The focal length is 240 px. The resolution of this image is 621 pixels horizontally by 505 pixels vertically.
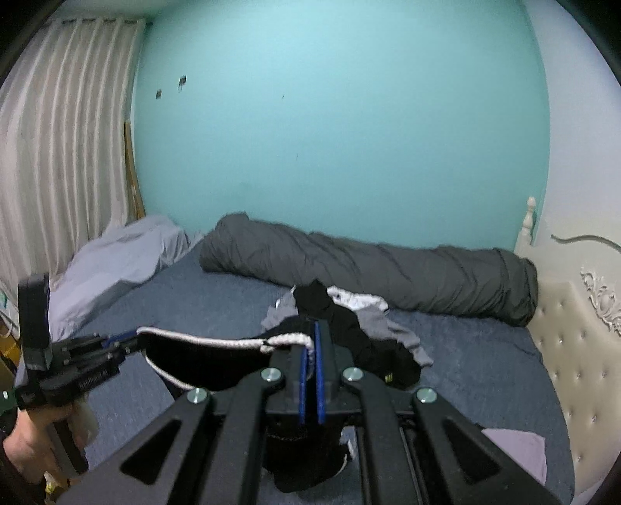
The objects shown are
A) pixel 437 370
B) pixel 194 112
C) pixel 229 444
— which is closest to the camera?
pixel 229 444

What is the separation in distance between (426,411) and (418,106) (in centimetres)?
124.7

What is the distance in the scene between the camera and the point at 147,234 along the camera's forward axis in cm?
132.3

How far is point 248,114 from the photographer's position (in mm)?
1130

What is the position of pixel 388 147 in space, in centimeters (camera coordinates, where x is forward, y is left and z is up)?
(101.5, -38.2, 58.1)

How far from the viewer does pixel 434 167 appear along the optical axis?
0.98 meters

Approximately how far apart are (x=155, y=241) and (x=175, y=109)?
96.0 cm

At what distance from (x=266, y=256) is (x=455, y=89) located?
1.28 m

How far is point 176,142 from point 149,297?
110.7cm

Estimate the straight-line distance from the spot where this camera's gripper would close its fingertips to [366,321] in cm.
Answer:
72.7

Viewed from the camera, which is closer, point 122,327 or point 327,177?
point 122,327

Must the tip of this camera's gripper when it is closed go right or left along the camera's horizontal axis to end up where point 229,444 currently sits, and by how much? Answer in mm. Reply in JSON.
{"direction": "left", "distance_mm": 23}

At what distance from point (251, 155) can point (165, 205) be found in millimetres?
879

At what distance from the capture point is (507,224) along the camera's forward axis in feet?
3.08

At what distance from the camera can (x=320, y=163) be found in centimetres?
115.6

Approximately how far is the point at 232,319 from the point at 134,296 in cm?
57.4

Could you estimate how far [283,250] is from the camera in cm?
114.2

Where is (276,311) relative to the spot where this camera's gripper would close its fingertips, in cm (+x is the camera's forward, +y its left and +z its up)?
(68.2, 11.7, -11.6)

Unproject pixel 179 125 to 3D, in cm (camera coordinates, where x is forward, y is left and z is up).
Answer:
(126.8, 91.2, 98.8)

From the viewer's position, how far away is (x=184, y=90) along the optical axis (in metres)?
1.14

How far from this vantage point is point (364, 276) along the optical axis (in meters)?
1.04

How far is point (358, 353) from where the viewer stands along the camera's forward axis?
0.67 meters

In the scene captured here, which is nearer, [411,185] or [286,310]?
[286,310]

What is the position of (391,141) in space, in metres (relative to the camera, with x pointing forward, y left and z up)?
(0.997, -0.394, 0.609)

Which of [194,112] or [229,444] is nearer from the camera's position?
[229,444]

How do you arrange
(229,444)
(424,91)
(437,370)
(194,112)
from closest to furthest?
(229,444), (437,370), (424,91), (194,112)

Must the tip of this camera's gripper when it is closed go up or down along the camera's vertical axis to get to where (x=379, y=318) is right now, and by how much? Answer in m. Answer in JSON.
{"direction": "down", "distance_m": 0.153}
